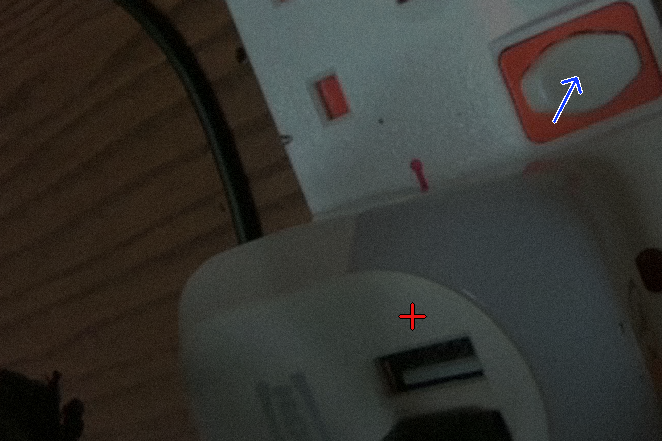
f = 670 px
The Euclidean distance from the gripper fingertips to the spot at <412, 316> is 25 mm.
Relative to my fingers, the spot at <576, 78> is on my right.
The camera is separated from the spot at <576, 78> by 99 mm.
